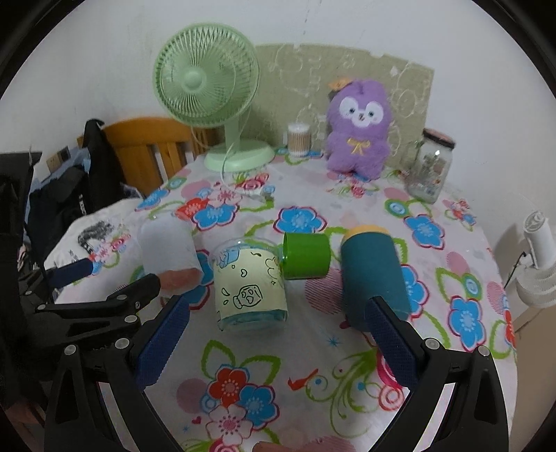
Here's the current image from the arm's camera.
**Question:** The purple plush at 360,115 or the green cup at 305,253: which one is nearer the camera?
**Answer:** the green cup

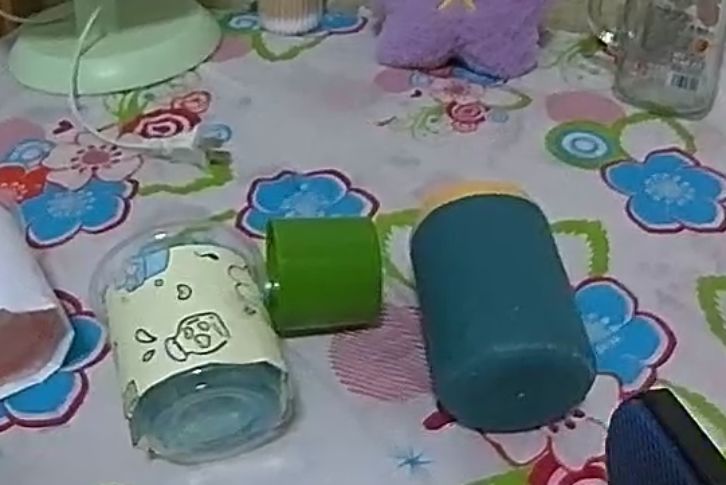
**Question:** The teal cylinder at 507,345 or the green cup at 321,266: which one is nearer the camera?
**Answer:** the teal cylinder

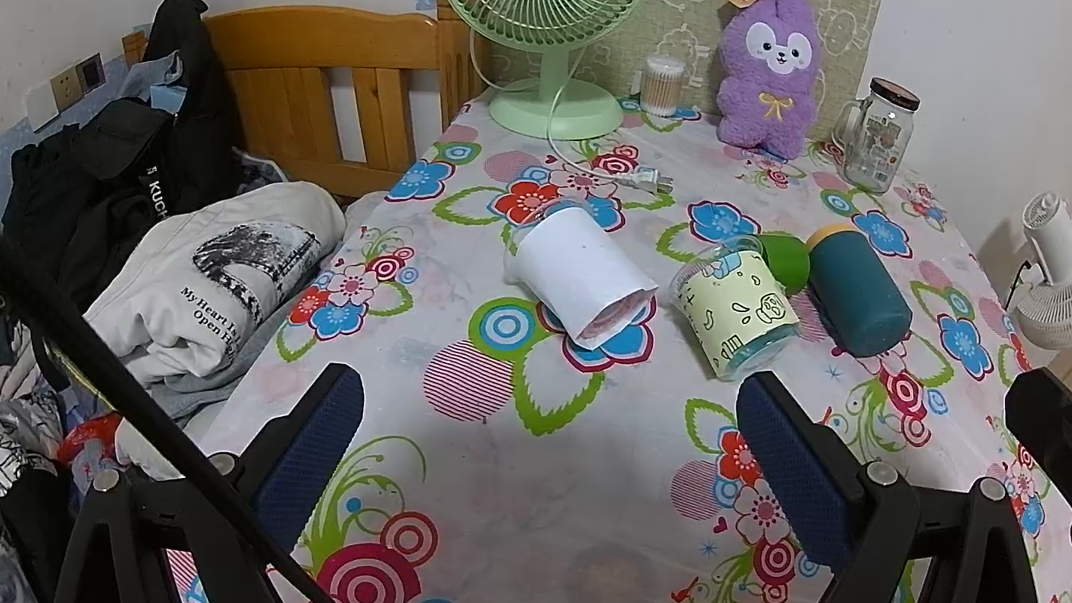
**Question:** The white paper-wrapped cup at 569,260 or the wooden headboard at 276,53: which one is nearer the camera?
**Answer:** the white paper-wrapped cup

